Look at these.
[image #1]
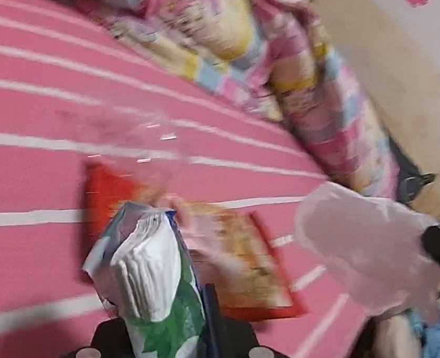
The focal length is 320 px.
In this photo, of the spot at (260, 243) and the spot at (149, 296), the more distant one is the spot at (260, 243).
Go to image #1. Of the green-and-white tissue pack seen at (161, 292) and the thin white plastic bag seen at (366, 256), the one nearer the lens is the green-and-white tissue pack.
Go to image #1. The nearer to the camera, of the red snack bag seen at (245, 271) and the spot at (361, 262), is the spot at (361, 262).
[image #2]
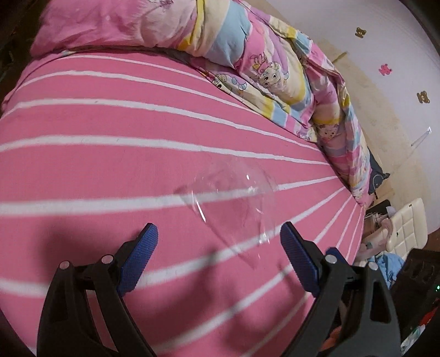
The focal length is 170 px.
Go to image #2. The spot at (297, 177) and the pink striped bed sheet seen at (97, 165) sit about 37.5 cm from each other.
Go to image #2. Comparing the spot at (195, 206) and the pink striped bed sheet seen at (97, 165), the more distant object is the spot at (195, 206).
